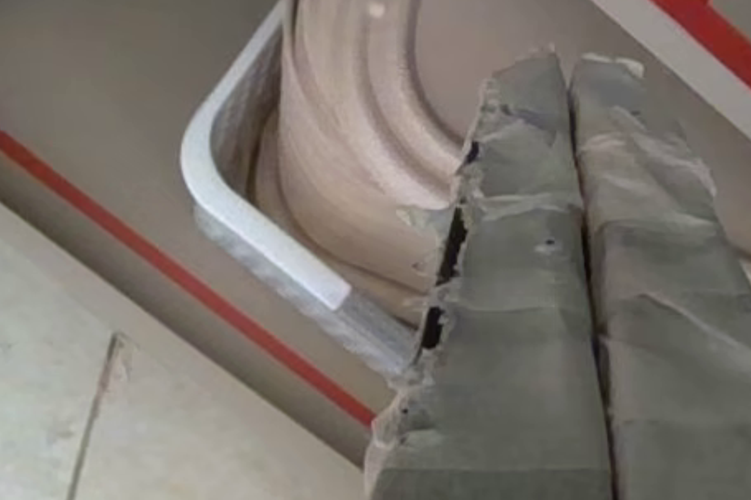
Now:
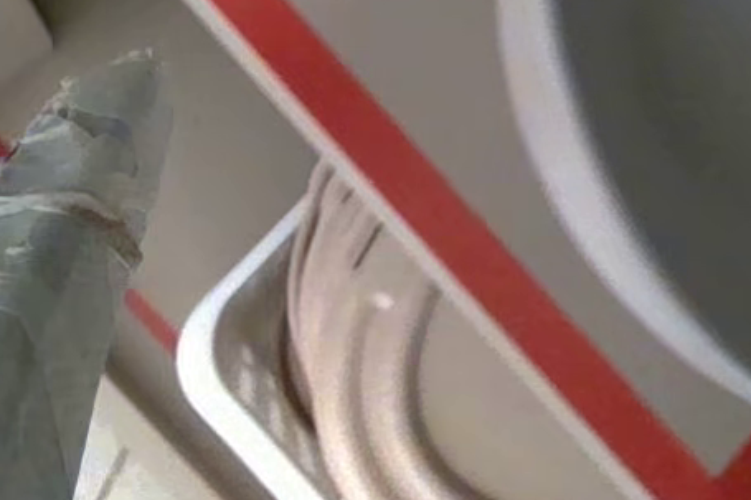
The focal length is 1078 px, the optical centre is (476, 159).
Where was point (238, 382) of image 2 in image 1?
[238, 182]
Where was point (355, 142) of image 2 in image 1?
out of view
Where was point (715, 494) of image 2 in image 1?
out of view
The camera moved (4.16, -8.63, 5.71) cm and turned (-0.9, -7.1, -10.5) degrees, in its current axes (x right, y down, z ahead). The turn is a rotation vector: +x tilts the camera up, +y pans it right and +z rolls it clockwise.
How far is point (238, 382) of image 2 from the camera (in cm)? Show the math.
Same point in image 1: (238, 182)
Lens distortion: small
Without the rotation = (238, 182) rotated by (0.9, 7.1, 10.5) degrees = (376, 134)
Shift in y = 134 - 382 = -248 px
Pixels from centre = 134 - 159 = -25 px
Depth = (focal length * move down - pixels from centre * move ahead) / shift = (1078 * (-8.63) - (-25) * 5.71) / (-248) = (-9303.14 - (-142.75)) / (-248) = -9160.39 / (-248) = 36.9 cm
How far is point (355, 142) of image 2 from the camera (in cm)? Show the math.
Same point in image 1: out of view, so can't triangulate
Estimated depth ≈ 16.6 cm
